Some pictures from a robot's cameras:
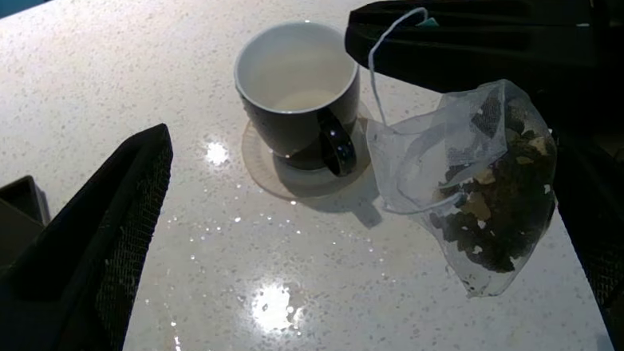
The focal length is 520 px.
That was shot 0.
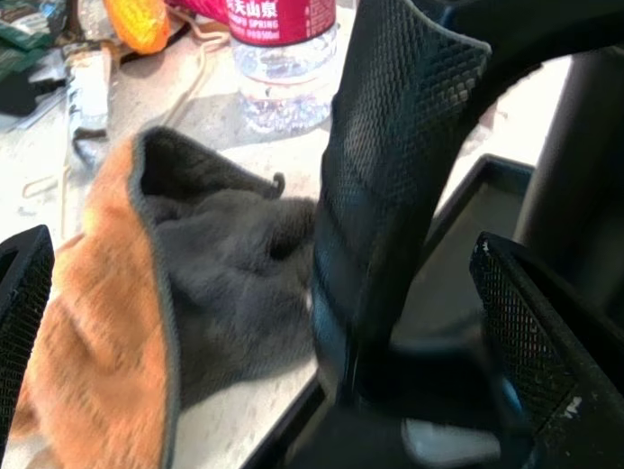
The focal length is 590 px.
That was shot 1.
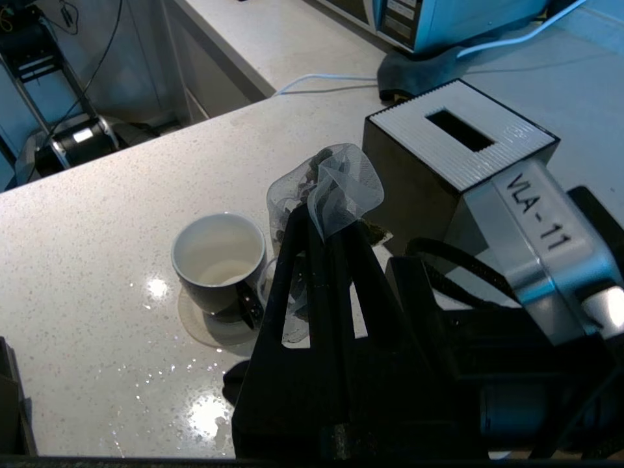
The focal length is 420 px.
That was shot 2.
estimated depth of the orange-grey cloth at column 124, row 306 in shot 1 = 23 cm
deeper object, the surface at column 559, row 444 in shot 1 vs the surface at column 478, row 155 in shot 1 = the surface at column 478, row 155 in shot 1
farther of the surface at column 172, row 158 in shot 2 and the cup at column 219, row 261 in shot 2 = the surface at column 172, row 158 in shot 2
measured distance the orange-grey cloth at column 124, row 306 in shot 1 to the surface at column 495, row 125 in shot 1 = 24 cm
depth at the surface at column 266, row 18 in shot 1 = 33 cm
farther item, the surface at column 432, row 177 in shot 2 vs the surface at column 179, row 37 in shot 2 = the surface at column 179, row 37 in shot 2
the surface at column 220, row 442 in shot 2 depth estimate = 38 cm
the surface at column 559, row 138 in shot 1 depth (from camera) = 13 cm
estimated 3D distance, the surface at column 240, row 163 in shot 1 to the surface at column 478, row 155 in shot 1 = 14 cm
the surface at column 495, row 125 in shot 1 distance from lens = 36 cm
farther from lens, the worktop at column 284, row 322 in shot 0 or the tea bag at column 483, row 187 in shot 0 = the worktop
